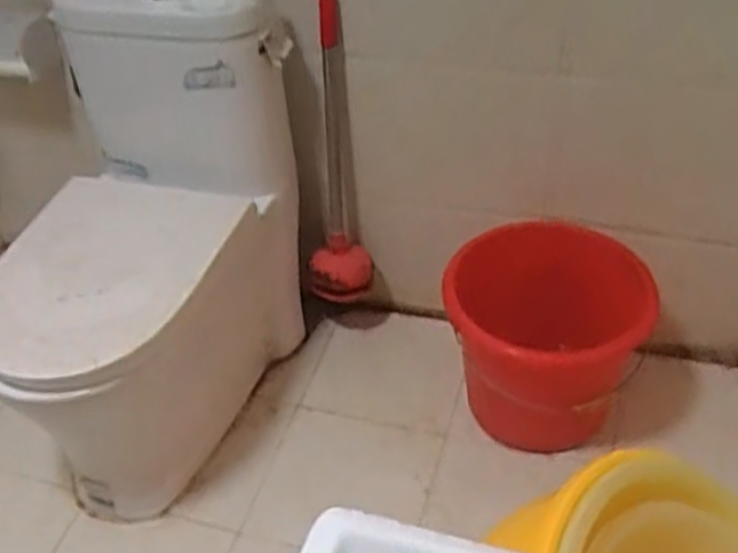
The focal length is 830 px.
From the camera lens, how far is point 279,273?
5.105ft

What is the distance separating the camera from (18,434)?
156.3cm

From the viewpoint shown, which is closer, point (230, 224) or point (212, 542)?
point (230, 224)

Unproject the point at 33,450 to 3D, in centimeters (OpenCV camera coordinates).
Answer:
(-64.5, 33.6, 156.7)

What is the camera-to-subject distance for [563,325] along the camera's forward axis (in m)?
1.42

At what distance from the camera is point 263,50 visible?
131.3 cm

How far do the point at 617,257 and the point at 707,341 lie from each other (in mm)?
283

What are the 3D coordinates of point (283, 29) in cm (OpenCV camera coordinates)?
(-13.5, -38.9, 130.7)

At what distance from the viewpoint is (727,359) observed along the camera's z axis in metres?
1.55

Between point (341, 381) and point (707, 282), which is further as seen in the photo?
point (341, 381)

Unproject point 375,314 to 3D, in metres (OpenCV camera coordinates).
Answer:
(0.015, 0.085, 1.836)

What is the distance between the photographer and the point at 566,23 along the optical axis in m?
1.38

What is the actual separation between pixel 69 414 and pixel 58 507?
15.02 inches

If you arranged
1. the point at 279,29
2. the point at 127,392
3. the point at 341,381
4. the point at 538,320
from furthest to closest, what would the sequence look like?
the point at 341,381 → the point at 538,320 → the point at 279,29 → the point at 127,392

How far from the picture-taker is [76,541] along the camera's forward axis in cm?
145.0

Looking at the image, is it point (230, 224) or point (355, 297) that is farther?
point (355, 297)

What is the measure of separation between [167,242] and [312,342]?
23.86 inches

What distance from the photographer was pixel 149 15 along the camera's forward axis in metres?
1.01

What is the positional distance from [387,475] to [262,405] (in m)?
0.34

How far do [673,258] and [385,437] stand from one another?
0.60 metres

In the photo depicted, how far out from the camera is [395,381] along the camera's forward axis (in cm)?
174.8

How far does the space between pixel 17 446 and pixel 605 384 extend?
109.4 cm

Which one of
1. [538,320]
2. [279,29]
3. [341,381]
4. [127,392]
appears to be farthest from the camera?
[341,381]
